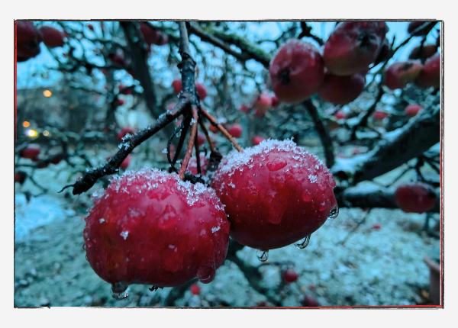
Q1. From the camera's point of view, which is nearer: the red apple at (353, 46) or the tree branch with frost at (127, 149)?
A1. Of the red apple at (353, 46) and the tree branch with frost at (127, 149), the shallower in depth is the tree branch with frost.

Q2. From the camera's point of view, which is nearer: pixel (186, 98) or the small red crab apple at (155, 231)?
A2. Of pixel (186, 98) and the small red crab apple at (155, 231), the shallower in depth is the small red crab apple at (155, 231).

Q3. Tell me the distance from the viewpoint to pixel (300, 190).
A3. Pixel (300, 190) sits 116 millimeters from the camera.

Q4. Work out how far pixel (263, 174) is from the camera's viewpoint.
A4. Along the camera's viewing axis, pixel (263, 174) is 118 millimeters out.

